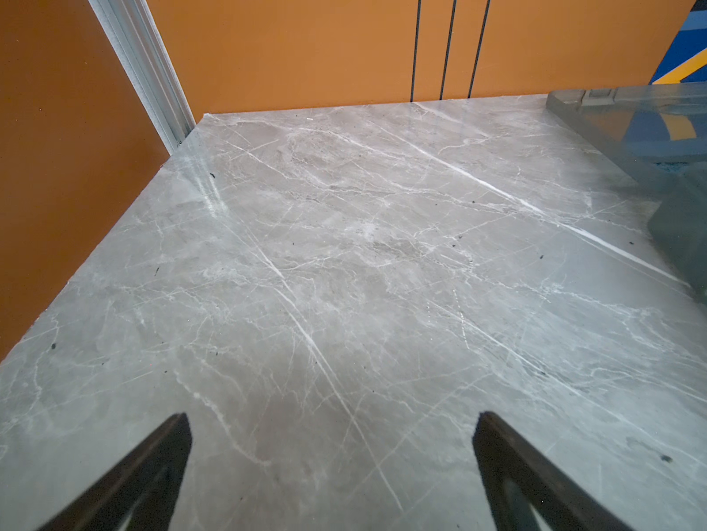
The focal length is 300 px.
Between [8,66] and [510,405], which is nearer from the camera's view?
[510,405]

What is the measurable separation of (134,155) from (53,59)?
0.112 metres

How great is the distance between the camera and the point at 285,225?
0.860 ft

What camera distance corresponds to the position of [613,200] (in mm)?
257

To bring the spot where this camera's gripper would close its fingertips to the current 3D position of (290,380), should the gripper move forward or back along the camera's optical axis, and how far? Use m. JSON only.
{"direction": "forward", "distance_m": 0.082}

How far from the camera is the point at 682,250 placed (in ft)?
0.672

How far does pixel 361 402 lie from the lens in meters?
0.168

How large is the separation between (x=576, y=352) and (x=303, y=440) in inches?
6.33

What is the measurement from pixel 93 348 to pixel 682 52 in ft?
2.081

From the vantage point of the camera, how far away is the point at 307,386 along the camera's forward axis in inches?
6.84

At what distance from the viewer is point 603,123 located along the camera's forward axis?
332mm

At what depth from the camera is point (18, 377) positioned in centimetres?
18.4

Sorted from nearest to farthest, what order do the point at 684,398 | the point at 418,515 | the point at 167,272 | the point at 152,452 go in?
the point at 152,452 < the point at 418,515 < the point at 684,398 < the point at 167,272

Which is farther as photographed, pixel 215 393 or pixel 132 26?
pixel 132 26

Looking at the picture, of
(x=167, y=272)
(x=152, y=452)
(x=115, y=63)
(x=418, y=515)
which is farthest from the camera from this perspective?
(x=115, y=63)

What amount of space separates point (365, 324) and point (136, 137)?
38.9 cm

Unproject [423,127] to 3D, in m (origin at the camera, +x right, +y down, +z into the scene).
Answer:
(0.082, -0.153, 0.356)

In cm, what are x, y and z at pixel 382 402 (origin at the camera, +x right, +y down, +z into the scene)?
(1.5, 7.1, 16.7)

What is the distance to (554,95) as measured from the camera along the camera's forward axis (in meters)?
0.355

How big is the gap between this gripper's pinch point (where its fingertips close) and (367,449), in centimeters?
7.1

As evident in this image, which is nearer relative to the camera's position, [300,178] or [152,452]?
[152,452]

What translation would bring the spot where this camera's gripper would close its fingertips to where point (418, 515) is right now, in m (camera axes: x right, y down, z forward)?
(0.036, 0.055, 0.042)

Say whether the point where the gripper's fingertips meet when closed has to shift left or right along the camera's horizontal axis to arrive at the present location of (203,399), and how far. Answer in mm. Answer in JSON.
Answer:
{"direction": "left", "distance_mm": 82}

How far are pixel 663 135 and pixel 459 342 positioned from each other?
311 millimetres

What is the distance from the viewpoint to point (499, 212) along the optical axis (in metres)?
0.257

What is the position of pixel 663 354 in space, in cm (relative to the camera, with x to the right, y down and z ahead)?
(17.0, 4.6, 17.7)
